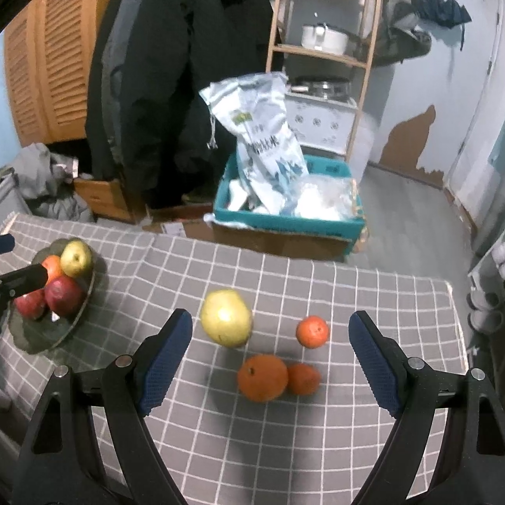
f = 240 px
[INFO] the yellow pear grip opening: 0.068 m
